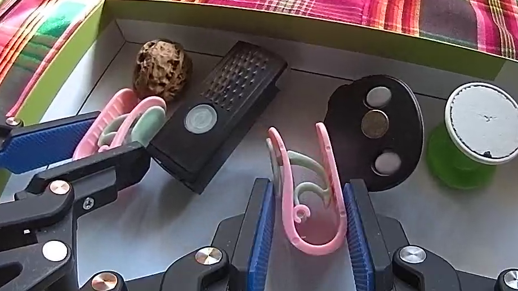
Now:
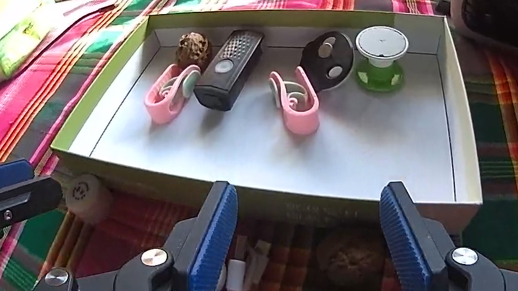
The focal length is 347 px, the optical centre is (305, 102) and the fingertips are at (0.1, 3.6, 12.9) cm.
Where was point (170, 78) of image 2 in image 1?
[117, 115]
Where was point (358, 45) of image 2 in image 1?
[450, 126]
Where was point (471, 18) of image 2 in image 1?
out of view
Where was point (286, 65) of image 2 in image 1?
[310, 110]
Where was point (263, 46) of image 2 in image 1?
[280, 80]
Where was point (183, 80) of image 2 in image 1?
[135, 123]
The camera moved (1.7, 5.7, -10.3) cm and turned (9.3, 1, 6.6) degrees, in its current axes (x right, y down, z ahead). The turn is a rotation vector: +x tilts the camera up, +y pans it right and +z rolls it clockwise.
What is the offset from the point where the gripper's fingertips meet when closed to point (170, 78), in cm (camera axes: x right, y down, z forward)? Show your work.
Same point in image 1: (117, 115)
Lens distortion: large, but it mostly cancels out here
Without the rotation = (117, 115) rotated by (-9.3, -1, -6.6) degrees = (110, 195)
Disparity in y = 195 - 78 = 117 px
Pixels from centre = 195 - 102 = 93 px
Depth = (focal length * move down - pixels from centre * move ahead) / disparity = (347 * 5.7 - 93 * (-10.3)) / 117 = (1977.9 - (-957.9)) / 117 = 2935.8 / 117 = 25.1 cm
Right of the camera ≈ -10.3 cm
Down from the camera ≈ -1.8 cm
From the fingertips = (right, down, depth) - fingertips = (-10.3, -1.8, 25.1) - (0.1, 3.6, 12.9) = (-10.4, -5.4, 12.2) cm
Between the fingers? no
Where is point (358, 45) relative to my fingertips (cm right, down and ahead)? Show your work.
Same point in image 1: (450, 126)
Lens distortion: small
Without the rotation = (450, 126) rotated by (-9.3, -1, -6.6) degrees = (451, 166)
Disparity in y = 166 - 45 = 121 px
Pixels from centre = 166 - 102 = 64 px
Depth = (focal length * move down - pixels from centre * move ahead) / disparity = (347 * 5.7 - 64 * (-10.3)) / 121 = (1977.9 - (-659.2)) / 121 = 2637.1 / 121 = 21.8 cm
Right of the camera = (x - centre x) * depth / focal length = (358 - 305) * 21.8 / 347 = 3.3 cm
Down from the camera = (y - centre y) * depth / focal length = (45 - 102) * 21.8 / 347 = -3.6 cm
From the fingertips = (right, down, depth) - fingertips = (3.3, -3.6, 21.8) - (0.1, 3.6, 12.9) = (3.2, -7.2, 8.9) cm
Between the fingers? no
